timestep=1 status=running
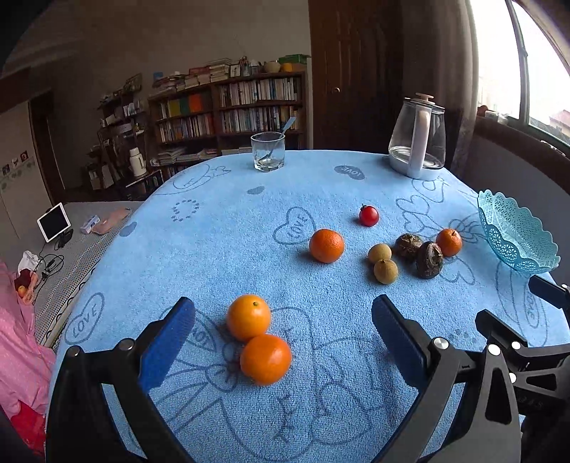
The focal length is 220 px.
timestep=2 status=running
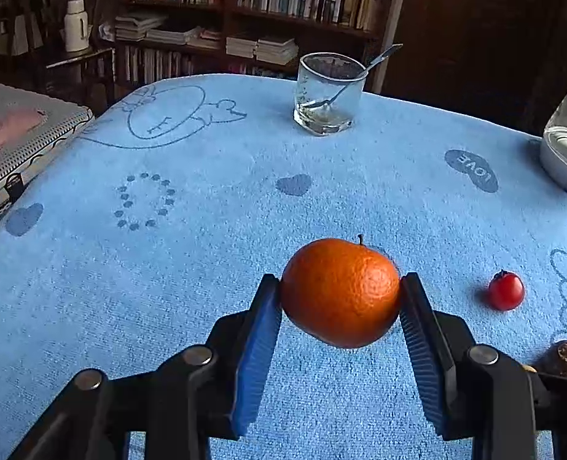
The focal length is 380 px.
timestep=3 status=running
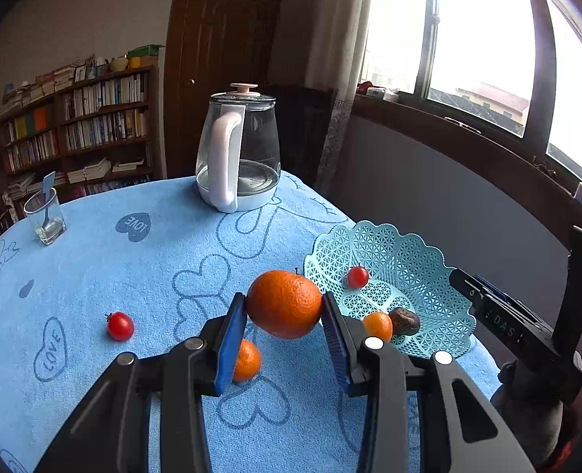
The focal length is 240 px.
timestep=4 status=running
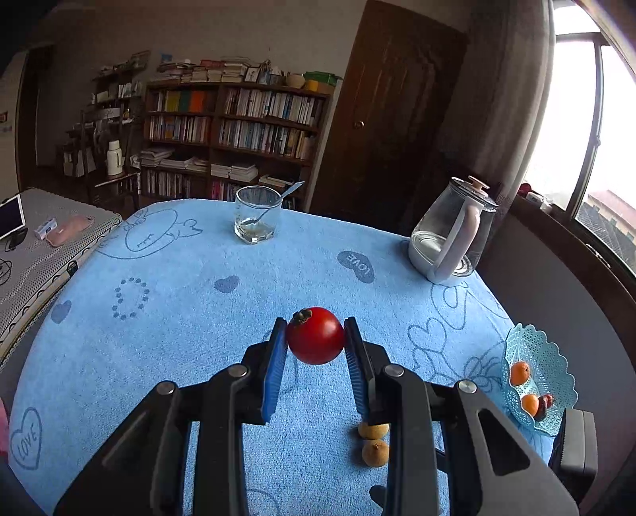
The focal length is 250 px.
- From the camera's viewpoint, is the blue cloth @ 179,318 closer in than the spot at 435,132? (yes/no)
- yes
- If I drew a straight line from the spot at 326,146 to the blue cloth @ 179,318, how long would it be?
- Straight line: 1.827 m.
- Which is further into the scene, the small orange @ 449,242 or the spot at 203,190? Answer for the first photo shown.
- The spot at 203,190 is deeper.
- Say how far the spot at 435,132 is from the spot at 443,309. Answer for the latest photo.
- Somewhere around 1.733 m.
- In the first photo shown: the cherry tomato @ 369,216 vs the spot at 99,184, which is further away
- I think the spot at 99,184.
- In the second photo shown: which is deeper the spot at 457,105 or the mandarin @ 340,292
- The spot at 457,105 is deeper.
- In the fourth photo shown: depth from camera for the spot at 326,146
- 1.766 m.
